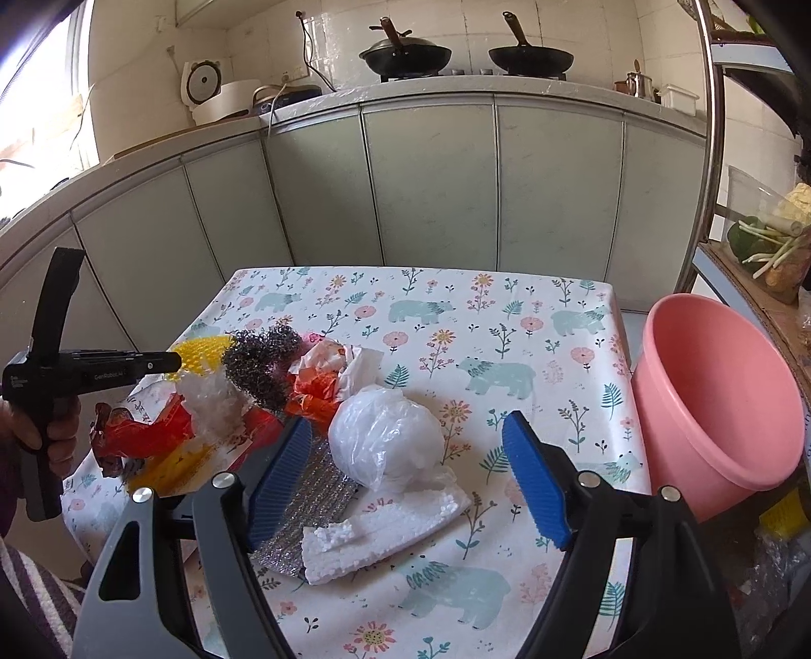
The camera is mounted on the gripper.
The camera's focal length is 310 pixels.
Width-wise, the white plastic bag at 388,436 comes in at 6.6 cm.
